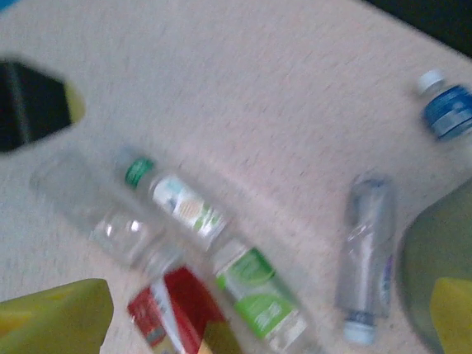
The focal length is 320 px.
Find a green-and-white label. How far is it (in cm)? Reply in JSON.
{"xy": [266, 304], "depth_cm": 31.0}
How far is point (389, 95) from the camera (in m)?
0.473
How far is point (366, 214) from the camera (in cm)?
35.5
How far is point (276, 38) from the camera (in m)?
0.503
